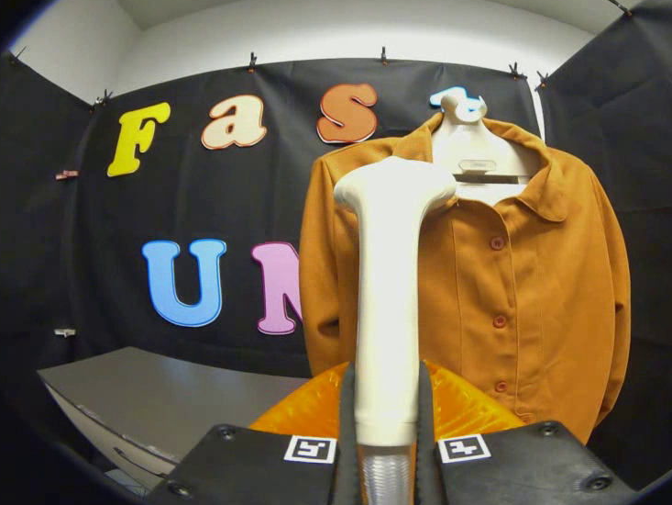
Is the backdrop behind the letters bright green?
No, it's black.
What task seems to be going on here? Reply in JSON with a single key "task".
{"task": "using a gripped white handheld tool on a hanging garment, possibly to steam it"}
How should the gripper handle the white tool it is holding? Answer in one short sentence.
Keep a firm, steady grip on it so it doesn't twist or slip.
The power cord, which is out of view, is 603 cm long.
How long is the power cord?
603 cm
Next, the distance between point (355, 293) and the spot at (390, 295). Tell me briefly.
Straight line: 18.9cm.
